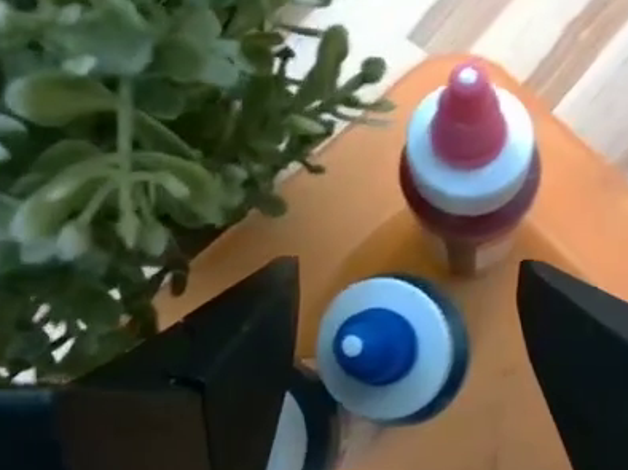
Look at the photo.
How far does the red-tipped bottle near (469, 158) lie from the point of view of this shot?
107 mm, roughly.

Let me know the depth of the blue-tipped food coloring bottle near (381, 348).
91 mm.

How big is the sideways gap from the hand to the red-tipped bottle near (469, 158), and which way?
About 10 mm to the right, I think.

how far up or down should you move the gripper, in its own frame, to line up on the red-tipped bottle near (469, 158)?
Just 26 mm up.

How much should the claw move across and up or down to aim at the blue-tipped food coloring bottle near (381, 348)?
Move the gripper 8 mm to the left and 1 mm down.

